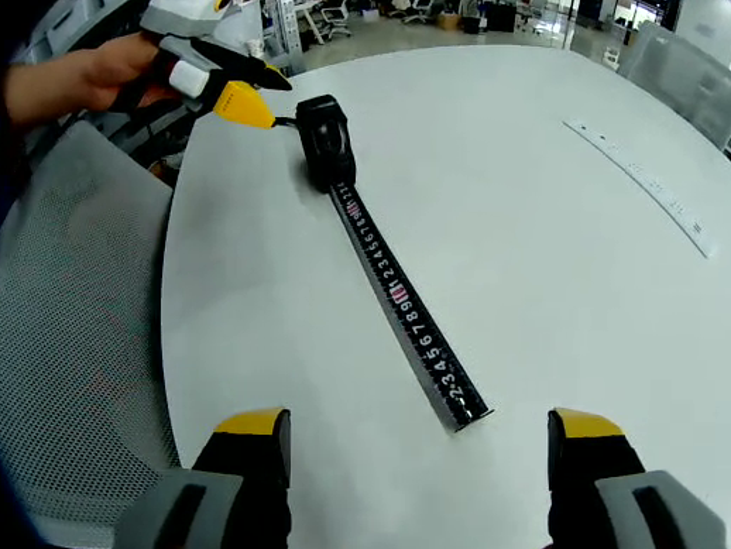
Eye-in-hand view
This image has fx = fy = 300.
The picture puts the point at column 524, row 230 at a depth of 0.238m.
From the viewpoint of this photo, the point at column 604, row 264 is 0.206m away.
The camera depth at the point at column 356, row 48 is 2.953m.
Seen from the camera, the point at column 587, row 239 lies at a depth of 0.223m.
